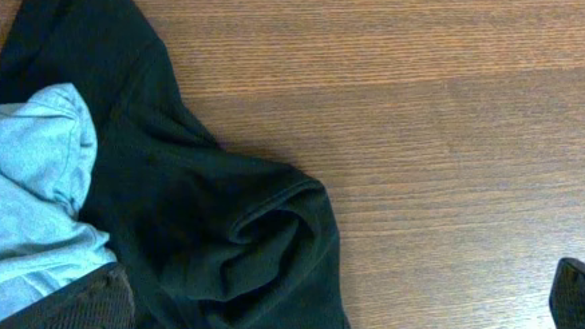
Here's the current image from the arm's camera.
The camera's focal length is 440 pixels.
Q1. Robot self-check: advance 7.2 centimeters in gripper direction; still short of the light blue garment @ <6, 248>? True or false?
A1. True.

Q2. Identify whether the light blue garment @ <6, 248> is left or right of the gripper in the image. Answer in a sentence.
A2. In the photo, the light blue garment @ <6, 248> is found to the left of the gripper.

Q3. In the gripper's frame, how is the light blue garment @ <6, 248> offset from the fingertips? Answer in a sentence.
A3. In the end effector's own frame, reaching the light blue garment @ <6, 248> takes a move of 18.6 centimeters to the left, 9.0 centimeters down and 11.2 centimeters forward.

